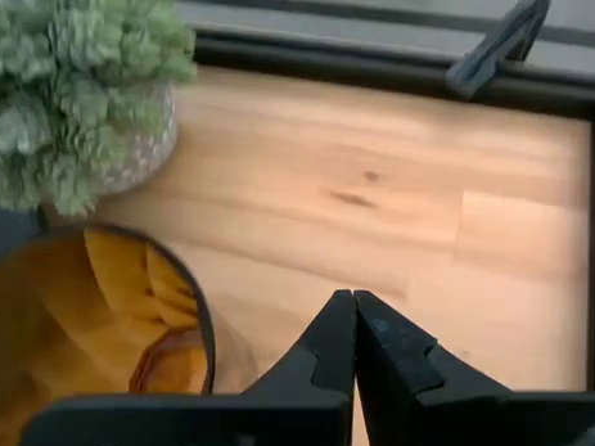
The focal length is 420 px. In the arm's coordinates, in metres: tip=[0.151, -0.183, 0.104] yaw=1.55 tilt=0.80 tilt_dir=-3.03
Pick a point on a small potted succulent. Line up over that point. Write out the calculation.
Small potted succulent: at (44, 76)
Going straight down, the gripper lands at: (365, 362)
Gap right in the image ≈ -0.123 m
Gap up in the image ≈ 0.098 m
Image right, in the arm's axes = (cos(yaw), sin(yaw)) = (cos(1.55), sin(1.55)) = (0.021, 1.000)
Image up, in the arm's axes = (-sin(yaw), cos(yaw)) = (-1.000, 0.021)
Move = gap right · image right + gap up · image up = -0.123 · (0.021, 1.000) + 0.098 · (-1.000, 0.021) = (-0.101, -0.121) m
New position = tip + move = (0.151, -0.183) + (-0.101, -0.121) = (0.050, -0.304) m
Distance to move = √((-0.101)² + (-0.121)²) = 0.158 m
Lined up already (within 0.02 m)? 0.158 ≥ 0.02, so no
